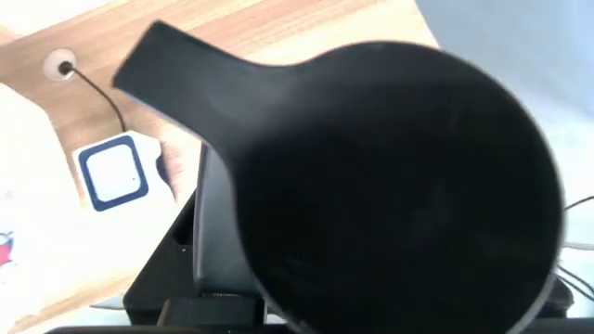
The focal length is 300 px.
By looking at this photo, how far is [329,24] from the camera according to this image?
494 mm

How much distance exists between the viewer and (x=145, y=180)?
0.436 metres

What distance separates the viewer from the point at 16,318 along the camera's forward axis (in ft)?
1.418

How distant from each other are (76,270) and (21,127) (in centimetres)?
22.5

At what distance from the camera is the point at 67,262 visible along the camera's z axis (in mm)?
448

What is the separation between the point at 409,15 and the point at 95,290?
25.38 inches

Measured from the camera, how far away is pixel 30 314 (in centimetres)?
44.0

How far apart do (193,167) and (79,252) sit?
0.209 m

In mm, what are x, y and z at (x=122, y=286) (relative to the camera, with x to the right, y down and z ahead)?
(-253, 176, 440)

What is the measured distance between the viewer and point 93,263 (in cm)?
44.6

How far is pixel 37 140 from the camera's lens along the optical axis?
17.90 inches

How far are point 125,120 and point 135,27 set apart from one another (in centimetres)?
15.7

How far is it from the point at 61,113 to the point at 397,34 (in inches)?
21.95

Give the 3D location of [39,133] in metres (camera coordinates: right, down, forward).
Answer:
(-0.392, -0.049, 0.462)

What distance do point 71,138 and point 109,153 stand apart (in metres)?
0.105

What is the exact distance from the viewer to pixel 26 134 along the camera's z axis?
0.446 m

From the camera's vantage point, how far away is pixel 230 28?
49.5cm

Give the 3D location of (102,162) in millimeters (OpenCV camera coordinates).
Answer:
(-275, -4, 430)
